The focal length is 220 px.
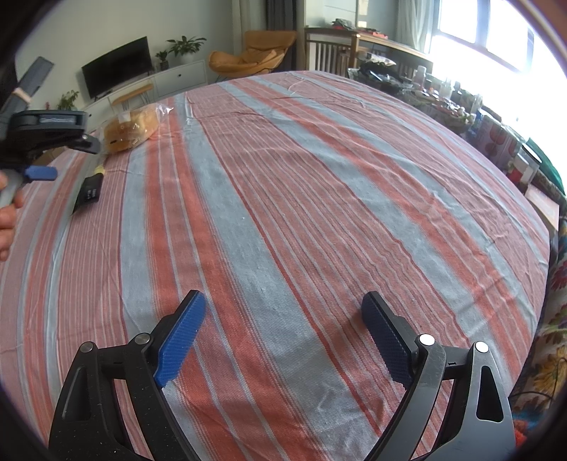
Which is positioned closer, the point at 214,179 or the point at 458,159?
the point at 214,179

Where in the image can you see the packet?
(89, 190)

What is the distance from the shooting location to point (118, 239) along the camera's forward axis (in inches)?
5.52

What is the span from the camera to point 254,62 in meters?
1.357

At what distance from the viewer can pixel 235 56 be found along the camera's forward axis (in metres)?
1.562

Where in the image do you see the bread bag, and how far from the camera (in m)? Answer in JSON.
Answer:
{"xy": [131, 129], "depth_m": 0.208}

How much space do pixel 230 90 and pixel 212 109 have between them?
0.112 meters

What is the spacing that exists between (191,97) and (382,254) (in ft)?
1.455

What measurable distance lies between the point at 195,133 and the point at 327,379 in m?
0.282

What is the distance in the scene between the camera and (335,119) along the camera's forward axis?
0.826ft

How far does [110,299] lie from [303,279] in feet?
0.426

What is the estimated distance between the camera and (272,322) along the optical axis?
105 millimetres

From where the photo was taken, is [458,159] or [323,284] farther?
[458,159]

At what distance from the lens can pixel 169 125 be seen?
26.8cm

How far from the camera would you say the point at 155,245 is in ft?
0.446

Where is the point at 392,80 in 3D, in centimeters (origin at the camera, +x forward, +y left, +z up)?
(53.9, -38.7, 53.2)

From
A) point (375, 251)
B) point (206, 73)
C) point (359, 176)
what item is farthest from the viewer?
point (206, 73)

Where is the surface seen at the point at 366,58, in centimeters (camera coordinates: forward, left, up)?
(119.3, -67.8, 137.6)

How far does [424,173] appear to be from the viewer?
18.3 cm
